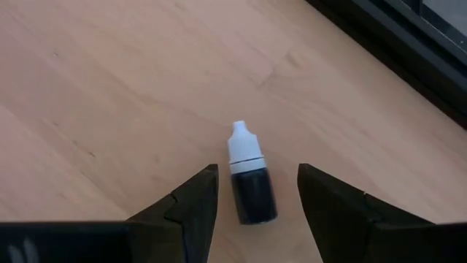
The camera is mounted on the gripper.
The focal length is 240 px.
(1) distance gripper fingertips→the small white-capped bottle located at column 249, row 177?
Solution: 0.6 cm
